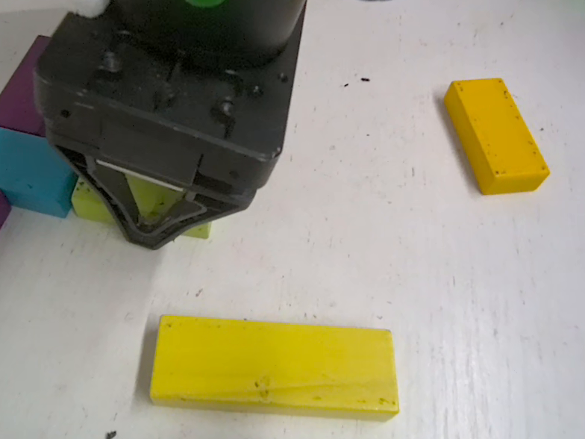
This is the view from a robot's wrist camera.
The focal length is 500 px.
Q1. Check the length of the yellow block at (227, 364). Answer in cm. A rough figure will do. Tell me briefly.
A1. 9 cm or so.

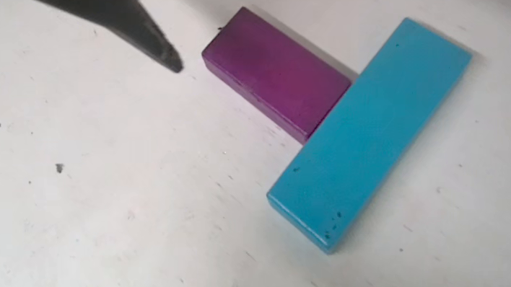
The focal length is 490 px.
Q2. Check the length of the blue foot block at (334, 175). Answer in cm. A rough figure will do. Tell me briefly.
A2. 9 cm or so.

